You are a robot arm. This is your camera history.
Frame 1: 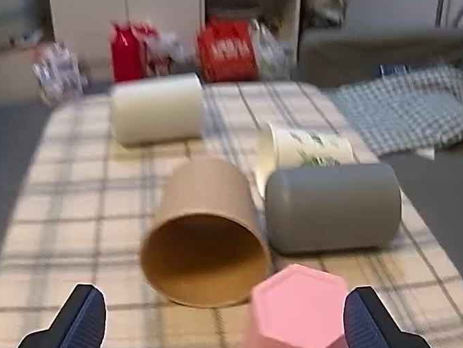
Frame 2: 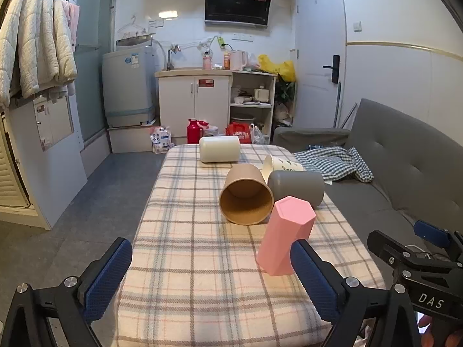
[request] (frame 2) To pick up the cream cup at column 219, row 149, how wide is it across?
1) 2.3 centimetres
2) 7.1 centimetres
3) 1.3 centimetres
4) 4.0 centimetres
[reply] 2
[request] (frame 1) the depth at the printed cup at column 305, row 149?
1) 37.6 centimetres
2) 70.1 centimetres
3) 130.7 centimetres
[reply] 1
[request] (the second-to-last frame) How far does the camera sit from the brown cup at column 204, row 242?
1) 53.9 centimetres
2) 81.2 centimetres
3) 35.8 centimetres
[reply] 3
